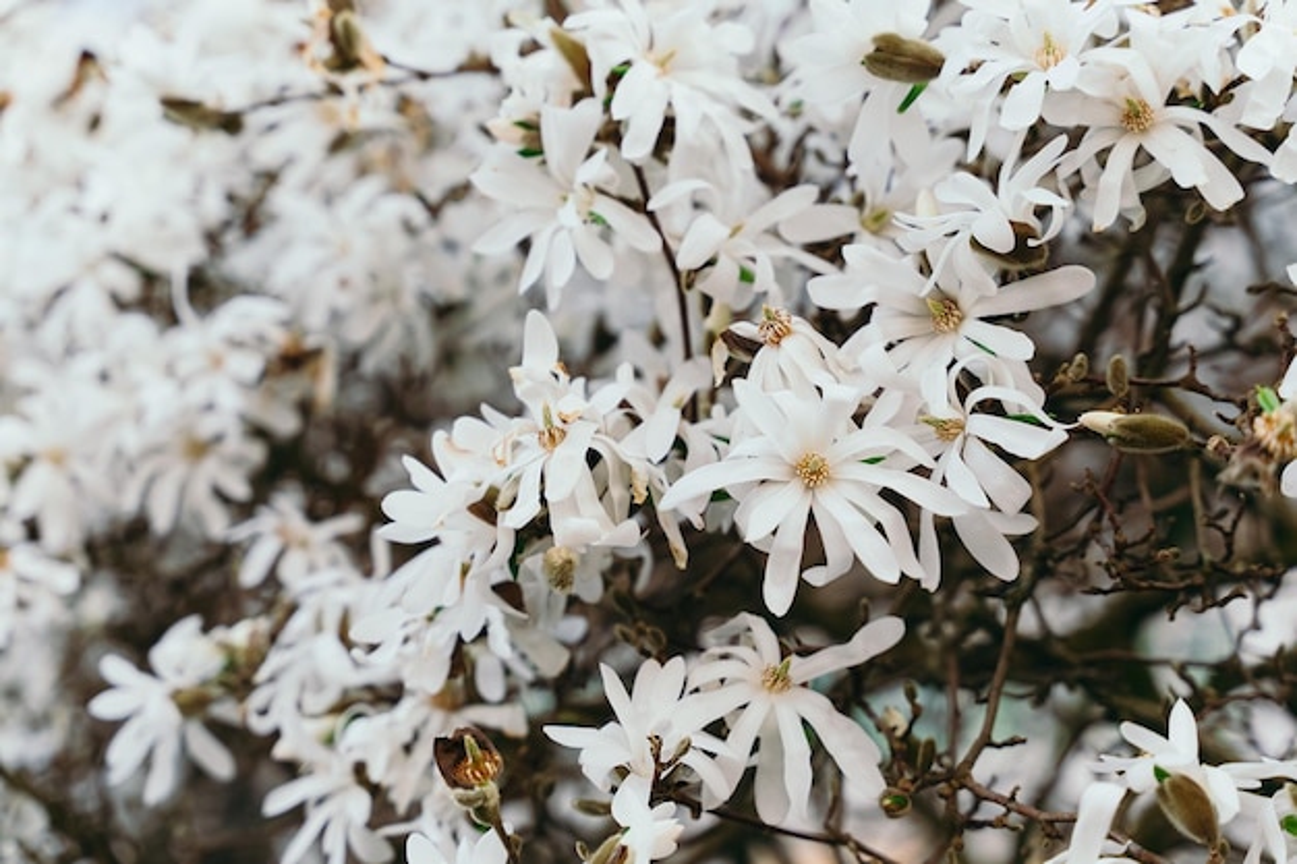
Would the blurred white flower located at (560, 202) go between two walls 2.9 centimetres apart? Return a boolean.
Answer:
False
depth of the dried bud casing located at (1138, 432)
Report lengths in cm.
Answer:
71.1
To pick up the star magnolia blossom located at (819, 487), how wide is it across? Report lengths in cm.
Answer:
8.2
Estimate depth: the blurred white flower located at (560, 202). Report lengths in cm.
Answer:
82.8
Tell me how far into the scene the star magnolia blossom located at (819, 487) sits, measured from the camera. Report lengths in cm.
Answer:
72.2
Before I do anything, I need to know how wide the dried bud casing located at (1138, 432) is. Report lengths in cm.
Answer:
1.1
